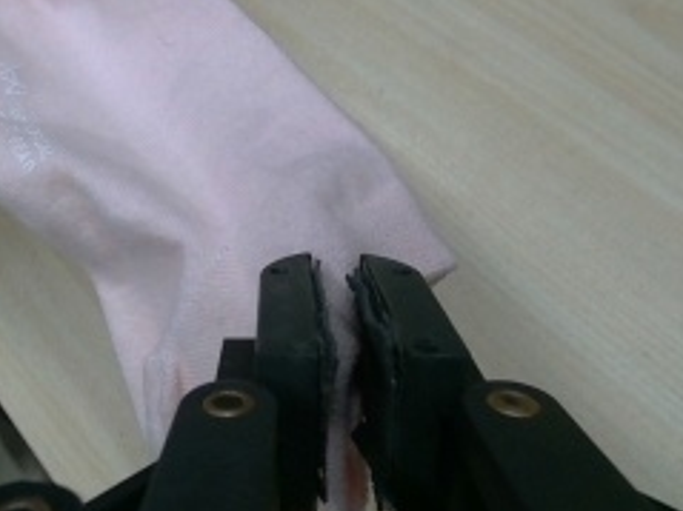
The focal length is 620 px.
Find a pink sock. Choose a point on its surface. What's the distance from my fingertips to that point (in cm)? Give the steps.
Where the fingertips would meet: pixel (331, 304), depth ≈ 11.2 cm
Pink sock: pixel (130, 118), depth ≈ 13.2 cm
Forward = object depth − fingertip depth = 13.2 − 11.2 = 2.0 cm
Right of the fingertips ≈ -4.1 cm
Down from the fingertips ≈ -3.8 cm
Total distance = √(forward² + right² + down²) = √(2.0² + (-4.1)² + (-3.8)²) = 5.9 cm
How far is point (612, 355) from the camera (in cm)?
17.2
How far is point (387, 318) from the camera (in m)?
0.083
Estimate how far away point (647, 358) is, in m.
0.170
